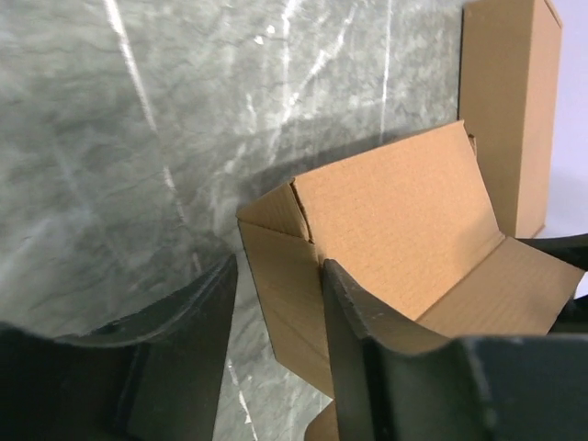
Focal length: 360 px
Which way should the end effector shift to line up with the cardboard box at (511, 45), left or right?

right

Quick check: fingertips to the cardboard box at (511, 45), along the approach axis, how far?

27 cm

